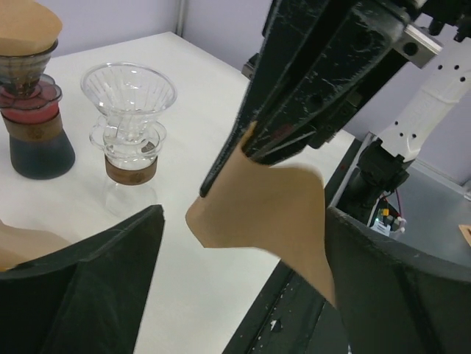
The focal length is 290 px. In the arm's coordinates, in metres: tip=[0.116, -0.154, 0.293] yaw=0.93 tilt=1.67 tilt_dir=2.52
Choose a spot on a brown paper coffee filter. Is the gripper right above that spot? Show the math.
Brown paper coffee filter: pixel (257, 206)
Going straight down, the gripper lands at: (236, 227)
Offset right in the picture ≈ 0.009 m
Offset up in the picture ≈ 0.005 m
Picture right, in the arm's axes = (cos(yaw), sin(yaw)) = (cos(0.93), sin(0.93)) = (0.598, 0.802)
Picture up, in the arm's axes = (-sin(yaw), cos(yaw)) = (-0.802, 0.598)
Move = offset right × picture right + offset up × picture up = 0.009 × (0.598, 0.802) + 0.005 × (-0.802, 0.598) = (0.001, 0.010) m
New position = tip + move = (0.116, -0.154) + (0.001, 0.010) = (0.117, -0.144) m
Length of the move = √(0.001² + 0.010²) = 0.010 m
Lined up (within 0.02 m)? 0.010 < 0.02, so yes
